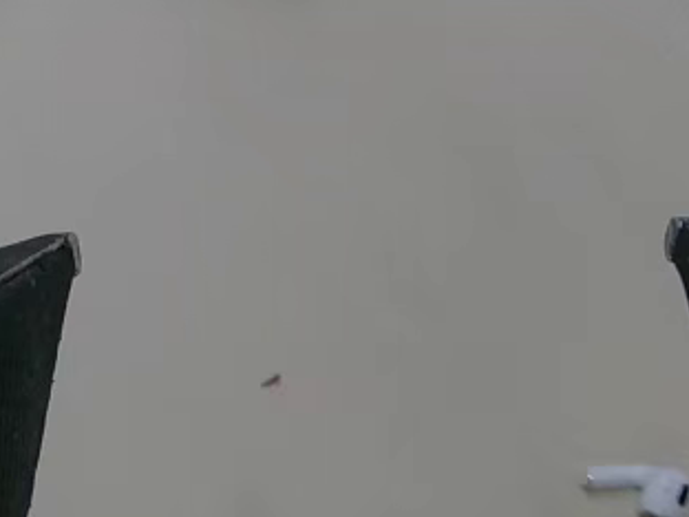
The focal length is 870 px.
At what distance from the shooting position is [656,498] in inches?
10.30

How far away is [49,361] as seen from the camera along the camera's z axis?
0.094 meters

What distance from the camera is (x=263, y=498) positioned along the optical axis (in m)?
0.256

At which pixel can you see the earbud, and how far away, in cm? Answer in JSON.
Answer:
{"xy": [641, 484], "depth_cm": 26.6}

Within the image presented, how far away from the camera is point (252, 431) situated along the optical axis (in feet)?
0.873

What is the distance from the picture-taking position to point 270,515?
0.253 m

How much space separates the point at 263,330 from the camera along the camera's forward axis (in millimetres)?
285

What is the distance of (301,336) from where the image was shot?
0.933 ft
